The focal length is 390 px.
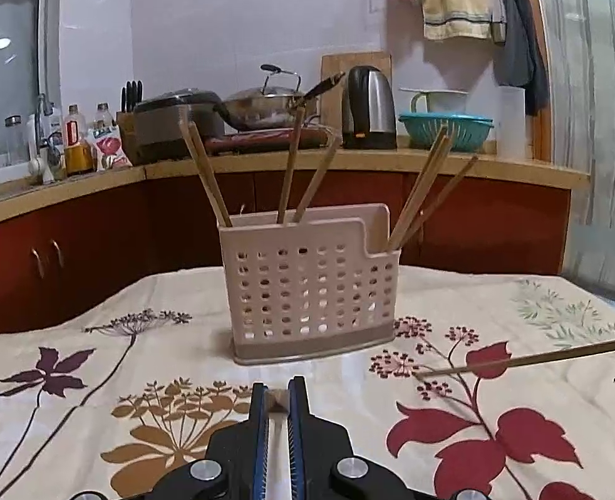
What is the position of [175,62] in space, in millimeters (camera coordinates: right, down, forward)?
(-572, -864, 1519)

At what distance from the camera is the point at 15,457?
0.224 metres

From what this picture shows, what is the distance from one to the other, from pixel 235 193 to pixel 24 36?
1.353 m

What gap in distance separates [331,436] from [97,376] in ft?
1.193

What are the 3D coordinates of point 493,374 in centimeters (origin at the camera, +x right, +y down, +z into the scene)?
(19.5, 12.1, 34.8)

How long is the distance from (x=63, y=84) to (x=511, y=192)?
1.607 metres

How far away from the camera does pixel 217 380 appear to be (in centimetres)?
35.8

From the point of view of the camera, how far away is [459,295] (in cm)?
53.5

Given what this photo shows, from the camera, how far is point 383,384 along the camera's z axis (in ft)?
1.134

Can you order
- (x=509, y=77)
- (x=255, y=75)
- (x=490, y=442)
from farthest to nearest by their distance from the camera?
(x=255, y=75)
(x=509, y=77)
(x=490, y=442)

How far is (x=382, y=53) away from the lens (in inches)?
47.93

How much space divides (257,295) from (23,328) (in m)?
0.648

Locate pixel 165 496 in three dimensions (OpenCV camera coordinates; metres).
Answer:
(-0.029, 0.050, 0.062)

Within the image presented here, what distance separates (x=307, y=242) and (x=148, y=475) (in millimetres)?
245

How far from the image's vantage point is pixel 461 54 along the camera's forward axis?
1136 millimetres

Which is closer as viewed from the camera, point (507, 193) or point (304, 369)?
point (304, 369)

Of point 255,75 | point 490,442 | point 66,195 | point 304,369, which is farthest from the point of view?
point 255,75

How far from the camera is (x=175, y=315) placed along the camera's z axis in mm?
523

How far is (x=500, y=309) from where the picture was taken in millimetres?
490

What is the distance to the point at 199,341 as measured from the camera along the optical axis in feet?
1.427

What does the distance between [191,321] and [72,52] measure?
4.868ft

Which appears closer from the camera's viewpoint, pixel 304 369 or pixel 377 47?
pixel 304 369
